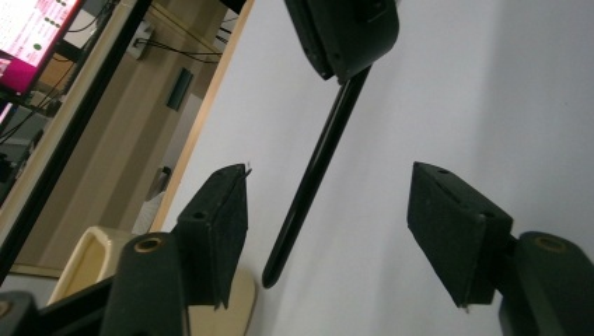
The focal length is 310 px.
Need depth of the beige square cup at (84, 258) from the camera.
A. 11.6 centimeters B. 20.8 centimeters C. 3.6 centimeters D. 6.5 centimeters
B. 20.8 centimeters
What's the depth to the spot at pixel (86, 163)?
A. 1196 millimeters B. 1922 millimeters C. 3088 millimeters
A. 1196 millimeters
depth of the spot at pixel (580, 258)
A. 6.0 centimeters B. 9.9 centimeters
A. 6.0 centimeters
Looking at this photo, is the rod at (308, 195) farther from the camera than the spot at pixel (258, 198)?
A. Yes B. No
B. No
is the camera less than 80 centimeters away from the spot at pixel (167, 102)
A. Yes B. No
B. No
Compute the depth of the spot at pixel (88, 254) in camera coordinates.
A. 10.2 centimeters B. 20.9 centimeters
B. 20.9 centimeters
